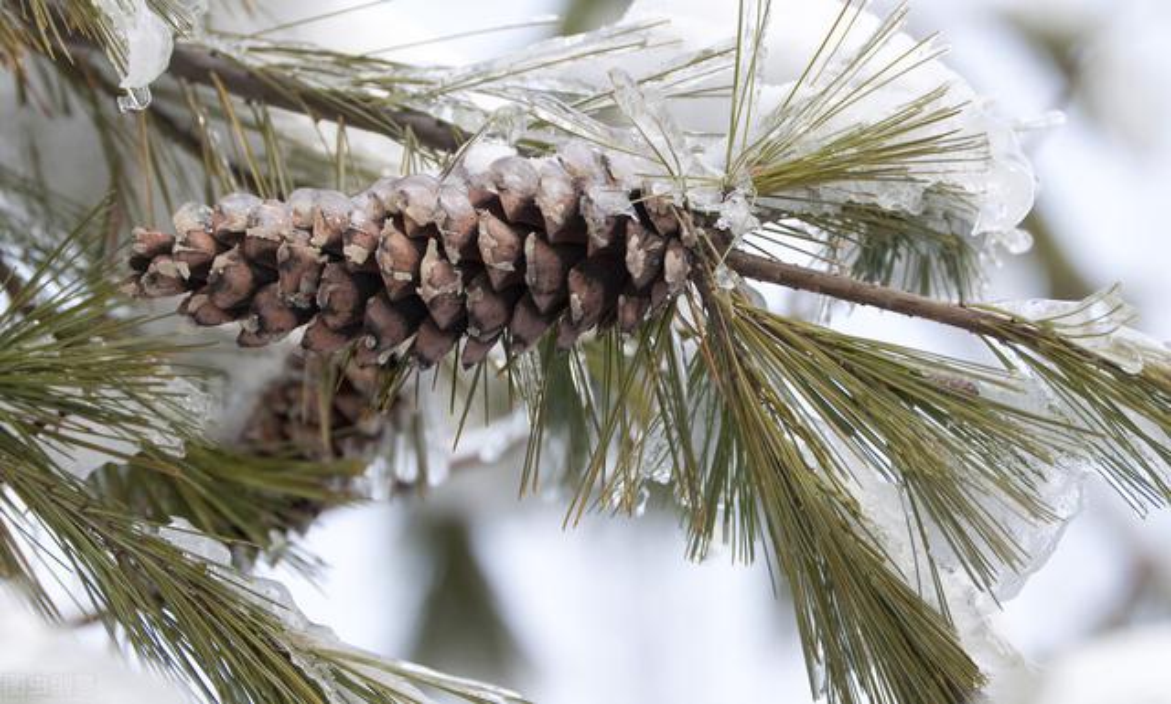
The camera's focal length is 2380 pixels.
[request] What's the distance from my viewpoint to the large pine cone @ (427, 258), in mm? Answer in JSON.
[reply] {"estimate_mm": 532}
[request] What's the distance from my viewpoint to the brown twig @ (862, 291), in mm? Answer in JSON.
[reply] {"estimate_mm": 552}
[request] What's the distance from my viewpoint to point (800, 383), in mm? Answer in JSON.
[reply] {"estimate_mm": 560}
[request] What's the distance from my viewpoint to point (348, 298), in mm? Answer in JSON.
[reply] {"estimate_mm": 536}
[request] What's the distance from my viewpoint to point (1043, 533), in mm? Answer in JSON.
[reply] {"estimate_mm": 568}
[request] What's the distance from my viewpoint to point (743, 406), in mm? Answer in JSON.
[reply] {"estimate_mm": 565}
